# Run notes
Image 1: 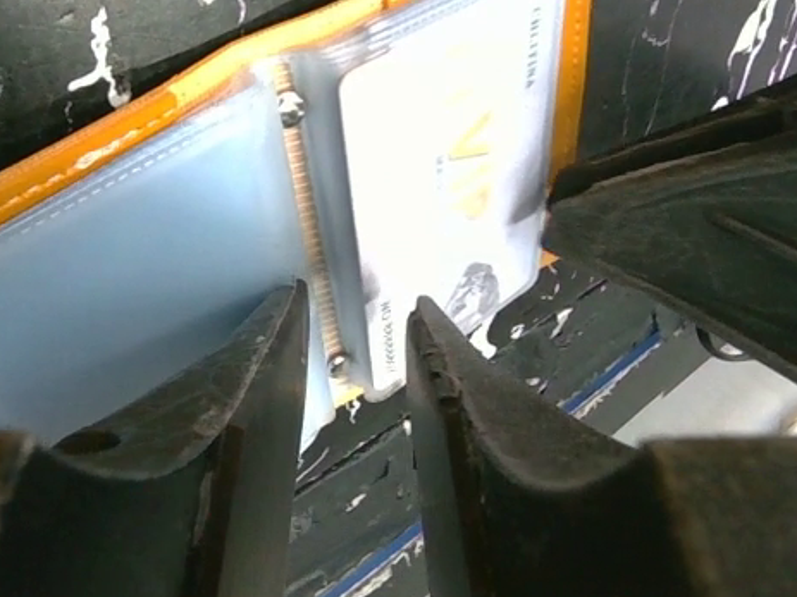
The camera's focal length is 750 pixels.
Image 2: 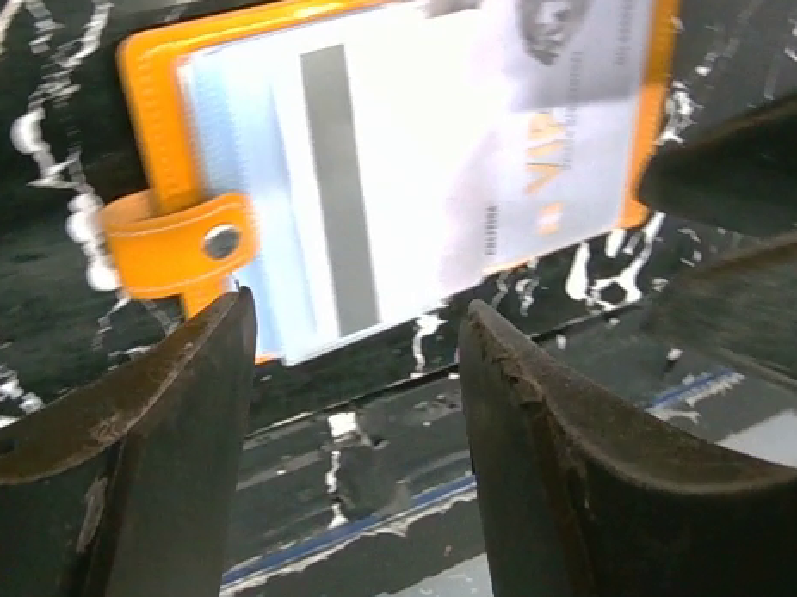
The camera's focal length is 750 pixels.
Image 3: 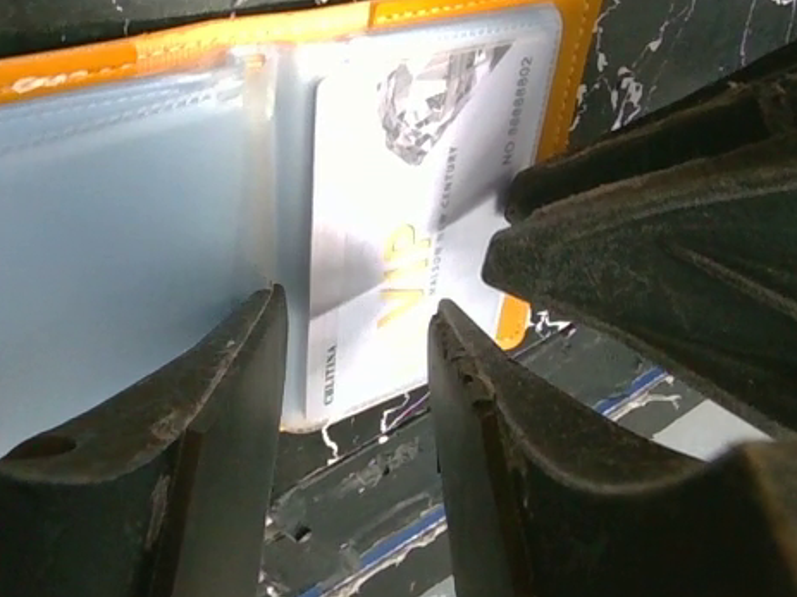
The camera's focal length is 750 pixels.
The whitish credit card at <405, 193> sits 0.025 m from the gripper's fingertips.
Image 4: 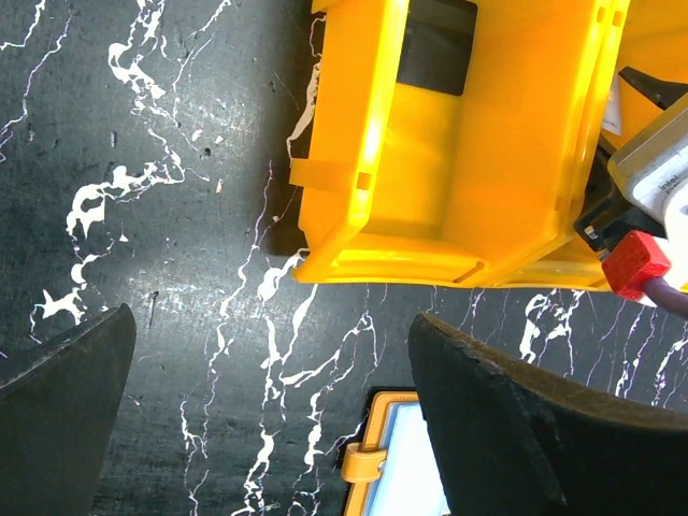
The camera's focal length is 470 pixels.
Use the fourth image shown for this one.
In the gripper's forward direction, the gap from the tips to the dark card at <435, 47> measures 0.189 m.
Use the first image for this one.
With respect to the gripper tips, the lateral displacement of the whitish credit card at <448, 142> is 0.019 m to the right.
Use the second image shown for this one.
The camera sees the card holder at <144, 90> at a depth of 0.161 m.
